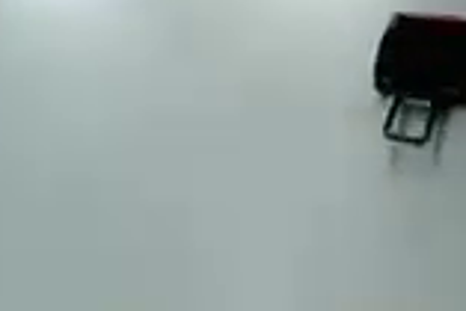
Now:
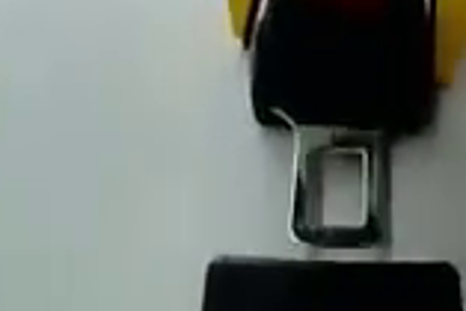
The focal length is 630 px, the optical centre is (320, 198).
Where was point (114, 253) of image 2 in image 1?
out of view
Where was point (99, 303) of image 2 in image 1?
out of view
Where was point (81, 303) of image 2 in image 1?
out of view
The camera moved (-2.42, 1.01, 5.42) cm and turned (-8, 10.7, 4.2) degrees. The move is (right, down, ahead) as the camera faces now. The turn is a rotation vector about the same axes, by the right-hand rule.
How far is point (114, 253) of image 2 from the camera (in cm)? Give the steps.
Match in image 1: out of view, so can't triangulate
Estimated depth ≈ 15.8 cm
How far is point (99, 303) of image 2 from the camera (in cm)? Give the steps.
Match in image 1: out of view, so can't triangulate
Estimated depth ≈ 15.1 cm
